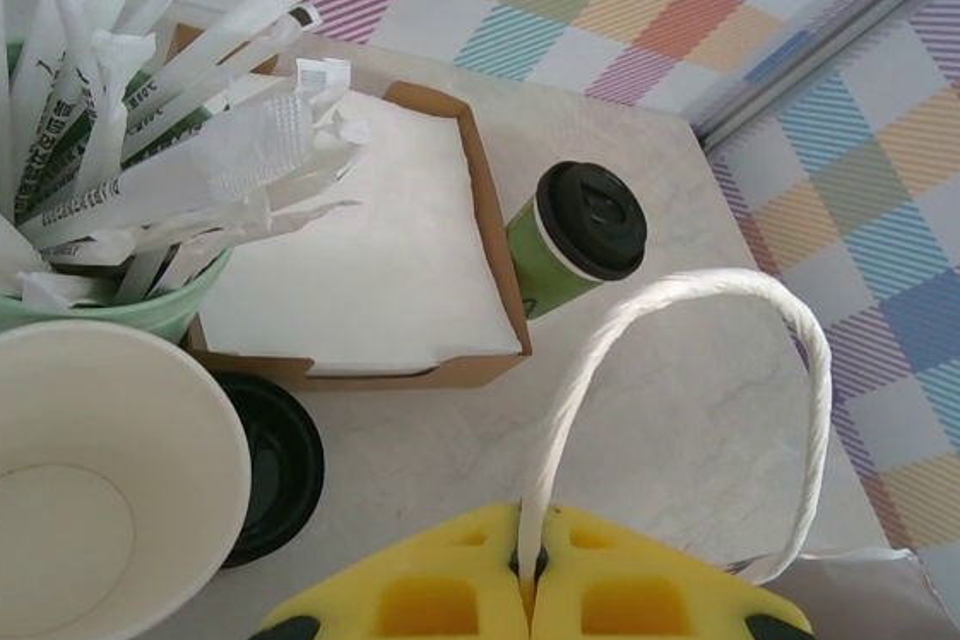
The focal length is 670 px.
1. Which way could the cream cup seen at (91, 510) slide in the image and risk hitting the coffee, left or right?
right
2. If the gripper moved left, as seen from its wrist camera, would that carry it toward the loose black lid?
yes
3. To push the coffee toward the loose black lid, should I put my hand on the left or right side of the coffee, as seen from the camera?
right
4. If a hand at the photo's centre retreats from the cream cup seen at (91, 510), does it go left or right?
right
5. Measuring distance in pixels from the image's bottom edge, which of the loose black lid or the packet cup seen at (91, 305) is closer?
the loose black lid
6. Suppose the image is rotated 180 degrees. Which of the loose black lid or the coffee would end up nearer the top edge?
the loose black lid
